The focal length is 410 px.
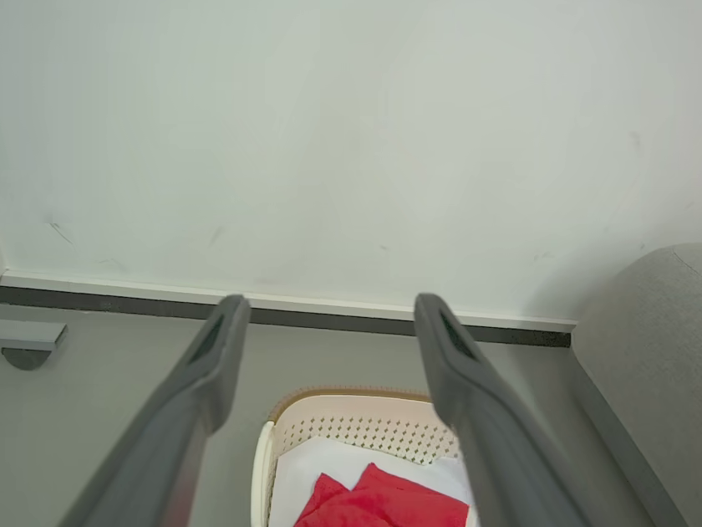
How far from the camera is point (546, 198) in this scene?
2.315ft

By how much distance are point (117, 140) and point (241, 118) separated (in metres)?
0.188

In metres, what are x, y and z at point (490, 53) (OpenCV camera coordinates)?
(0.189, -0.286, 0.570)

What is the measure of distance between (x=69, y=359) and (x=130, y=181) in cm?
31.1

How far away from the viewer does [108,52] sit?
1.677ft

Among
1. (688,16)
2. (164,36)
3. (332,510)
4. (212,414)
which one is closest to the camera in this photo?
(212,414)

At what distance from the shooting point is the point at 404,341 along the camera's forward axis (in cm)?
82.6

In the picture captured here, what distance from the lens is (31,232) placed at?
0.634 m

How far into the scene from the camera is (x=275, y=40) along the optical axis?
531mm

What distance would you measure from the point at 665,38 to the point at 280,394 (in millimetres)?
766

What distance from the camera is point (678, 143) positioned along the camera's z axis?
672mm

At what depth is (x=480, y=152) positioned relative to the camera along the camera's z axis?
64.8 cm

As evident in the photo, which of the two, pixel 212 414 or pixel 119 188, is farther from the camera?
pixel 119 188

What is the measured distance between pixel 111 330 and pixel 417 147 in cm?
61.1

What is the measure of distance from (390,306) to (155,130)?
506 mm

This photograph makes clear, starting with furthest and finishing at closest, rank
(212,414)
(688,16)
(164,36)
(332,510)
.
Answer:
(688,16) → (164,36) → (332,510) → (212,414)

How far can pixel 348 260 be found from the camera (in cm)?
73.3

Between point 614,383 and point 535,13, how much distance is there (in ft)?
1.758

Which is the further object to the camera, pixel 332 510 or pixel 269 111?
pixel 269 111

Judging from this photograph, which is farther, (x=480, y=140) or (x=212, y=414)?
(x=480, y=140)

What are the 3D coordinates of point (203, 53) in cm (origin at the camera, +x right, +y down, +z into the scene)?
(-19.4, -27.8, 52.7)

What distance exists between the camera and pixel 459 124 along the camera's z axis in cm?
62.0

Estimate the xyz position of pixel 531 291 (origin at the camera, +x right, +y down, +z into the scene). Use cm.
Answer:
(34.8, 5.5, 81.5)
